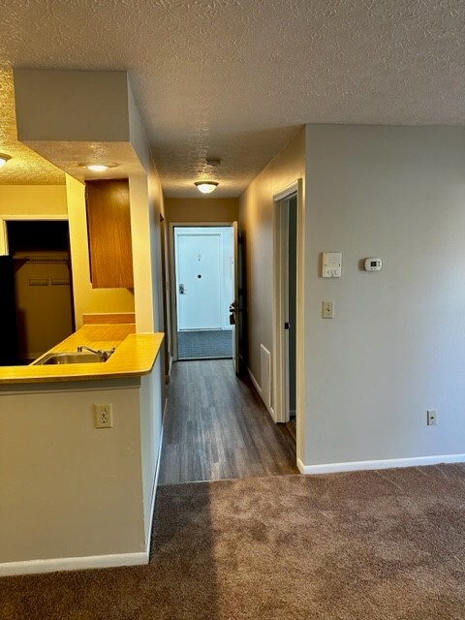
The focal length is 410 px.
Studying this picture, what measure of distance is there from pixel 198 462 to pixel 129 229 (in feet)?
5.86

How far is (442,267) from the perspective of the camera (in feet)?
9.31

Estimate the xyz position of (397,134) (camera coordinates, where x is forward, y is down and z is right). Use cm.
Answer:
(269, -115, 108)

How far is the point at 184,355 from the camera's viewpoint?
667cm

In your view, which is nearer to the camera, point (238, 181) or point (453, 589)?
point (453, 589)

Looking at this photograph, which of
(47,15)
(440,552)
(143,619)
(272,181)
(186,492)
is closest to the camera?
(47,15)

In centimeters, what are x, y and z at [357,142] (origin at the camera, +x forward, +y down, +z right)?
(266, -108, 81)

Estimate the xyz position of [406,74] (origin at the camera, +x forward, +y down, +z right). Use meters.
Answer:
(1.89, -1.08, 0.80)

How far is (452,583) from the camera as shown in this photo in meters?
1.89

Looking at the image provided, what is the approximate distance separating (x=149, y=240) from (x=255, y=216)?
1910 mm

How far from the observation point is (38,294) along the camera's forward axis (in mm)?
6203

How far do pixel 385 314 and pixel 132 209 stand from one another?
1872 mm

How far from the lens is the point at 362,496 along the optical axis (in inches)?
102

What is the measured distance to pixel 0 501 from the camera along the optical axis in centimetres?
194

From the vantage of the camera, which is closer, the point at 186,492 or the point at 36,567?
the point at 36,567

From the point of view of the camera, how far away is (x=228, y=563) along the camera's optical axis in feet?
6.65

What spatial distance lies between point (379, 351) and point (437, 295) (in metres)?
0.56

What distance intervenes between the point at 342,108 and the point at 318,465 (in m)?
2.28

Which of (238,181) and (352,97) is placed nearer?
(352,97)

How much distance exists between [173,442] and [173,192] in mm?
3190

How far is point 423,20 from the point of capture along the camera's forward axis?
1448 millimetres

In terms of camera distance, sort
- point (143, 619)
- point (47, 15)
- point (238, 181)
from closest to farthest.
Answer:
1. point (47, 15)
2. point (143, 619)
3. point (238, 181)

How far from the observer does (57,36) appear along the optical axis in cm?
151
